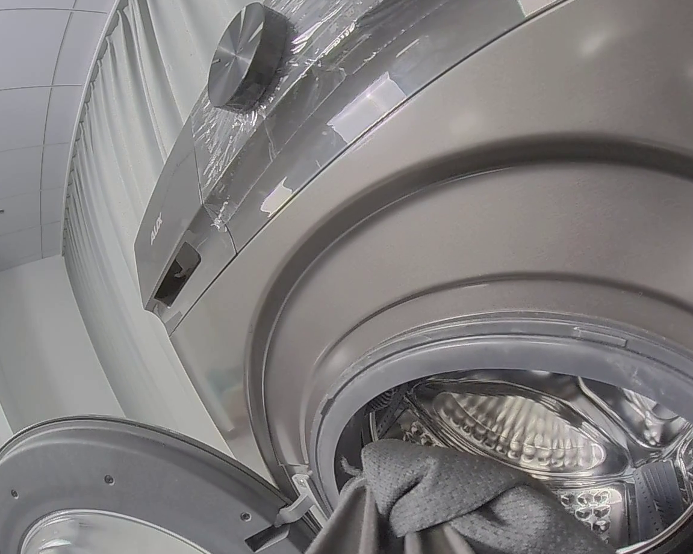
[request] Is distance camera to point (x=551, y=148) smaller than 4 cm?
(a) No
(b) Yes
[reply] a
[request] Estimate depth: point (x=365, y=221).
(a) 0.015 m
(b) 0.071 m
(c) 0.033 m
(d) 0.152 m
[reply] d
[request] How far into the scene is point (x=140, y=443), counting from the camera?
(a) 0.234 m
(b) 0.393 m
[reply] a
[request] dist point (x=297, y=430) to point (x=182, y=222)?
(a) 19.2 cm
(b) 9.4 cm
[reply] a
